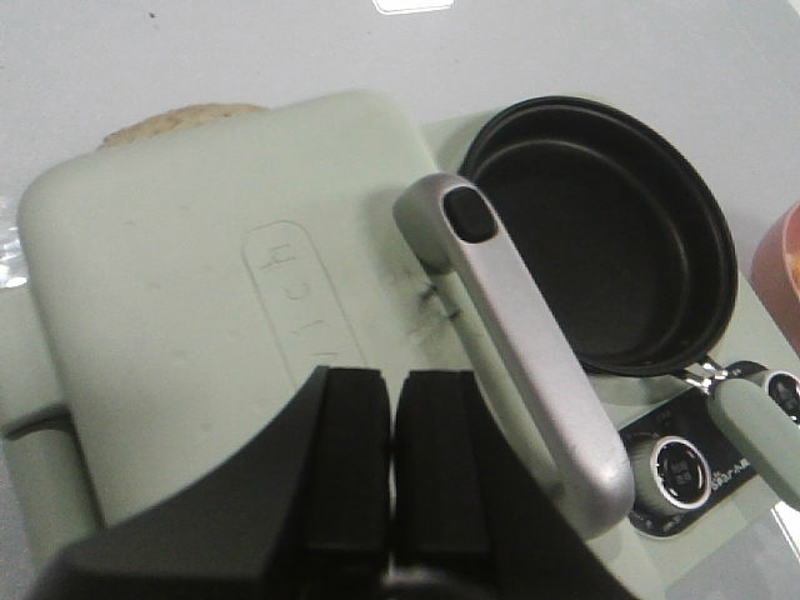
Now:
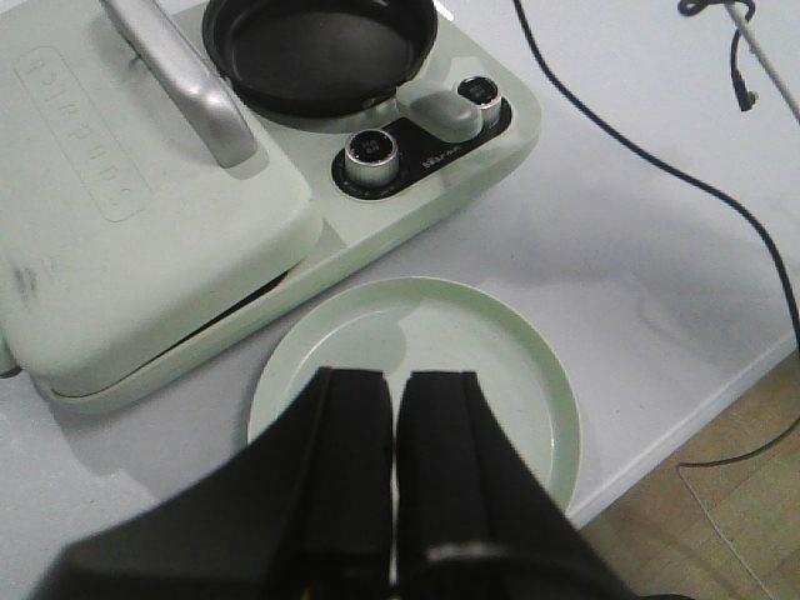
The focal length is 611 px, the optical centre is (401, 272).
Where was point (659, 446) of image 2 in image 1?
out of view
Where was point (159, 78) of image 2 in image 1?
[533, 417]
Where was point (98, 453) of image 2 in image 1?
out of view
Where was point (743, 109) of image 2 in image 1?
out of view
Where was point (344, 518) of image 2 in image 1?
on the gripper
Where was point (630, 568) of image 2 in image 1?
out of view
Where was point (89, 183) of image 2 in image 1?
hidden
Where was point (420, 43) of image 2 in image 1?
[697, 279]
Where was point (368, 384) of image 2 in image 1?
on the gripper
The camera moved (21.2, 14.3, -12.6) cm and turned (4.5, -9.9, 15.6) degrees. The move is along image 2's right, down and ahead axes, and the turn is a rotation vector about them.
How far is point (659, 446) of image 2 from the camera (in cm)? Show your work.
Same point in image 1: out of view, so can't triangulate
Estimated depth: about 35.7 cm
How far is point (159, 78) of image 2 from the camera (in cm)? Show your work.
Same point in image 1: (533, 417)
Lens distortion: small
With the camera's turn undone = (533, 417) rotated by (-4.5, 9.9, -15.6) degrees = (697, 419)
Shift in x = 697 - 159 = 538 px
Pixels from centre = 697 - 401 = 296 px
Depth = (focal length * move right - pixels from centre * move ahead) / shift = (611 * 21.2 - 296 * (-12.6)) / 538 = (12953.2 - (-3729.6)) / 538 = 16682.8 / 538 = 31.0 cm
